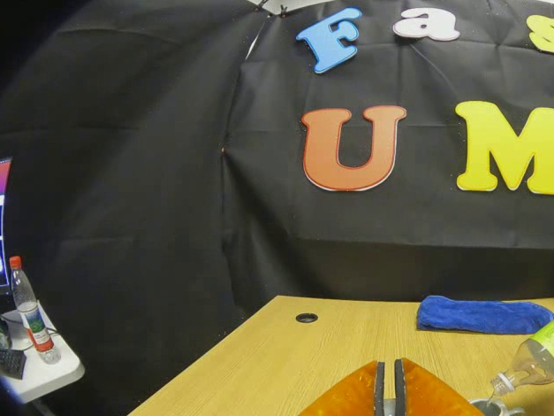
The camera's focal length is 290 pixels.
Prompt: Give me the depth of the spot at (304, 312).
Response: 0.663m

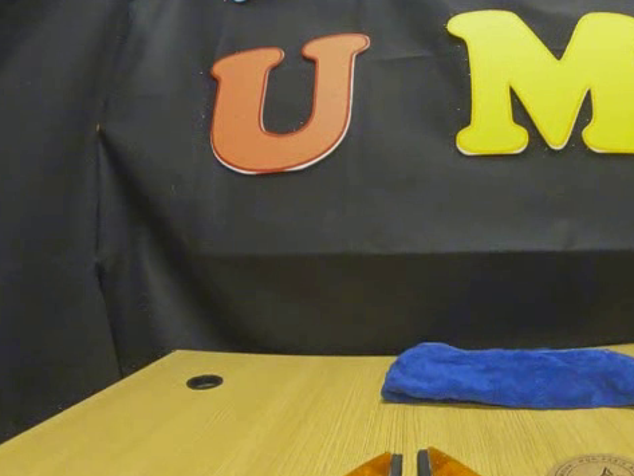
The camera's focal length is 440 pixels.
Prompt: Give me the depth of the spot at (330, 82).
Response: 0.708m

